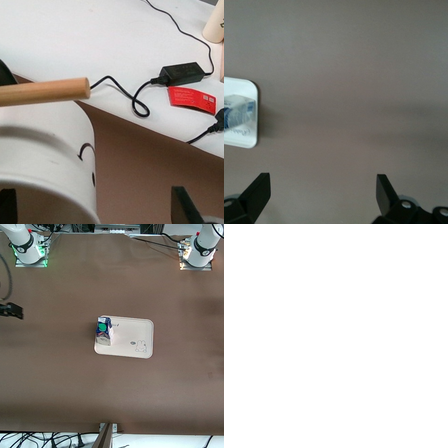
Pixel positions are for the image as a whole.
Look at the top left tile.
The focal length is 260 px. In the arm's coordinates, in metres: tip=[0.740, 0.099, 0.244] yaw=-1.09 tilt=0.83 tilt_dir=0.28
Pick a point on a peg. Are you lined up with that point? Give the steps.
Peg: at (32, 93)
Going straight down, the gripper lands at: (95, 193)
Error right in the image ≈ -0.039 m
Error up in the image ≈ 0.015 m
Image right, in the arm's axes = (cos(yaw), sin(yaw)) = (cos(-1.09), sin(-1.09)) = (0.462, -0.887)
Image up, in the arm's axes = (-sin(yaw), cos(yaw)) = (0.887, 0.462)
Move = error right × image right + error up × image up = -0.039 × (0.462, -0.887) + 0.015 × (0.887, 0.462) = (-0.005, 0.042) m
Target = tip + move = (0.740, 0.099) + (-0.005, 0.042) = (0.735, 0.141) m
Length of the move = √((-0.005)² + 0.042²) = 0.042 m
Lined up (within 0.02 m)? 0.042 ≥ 0.02, so no
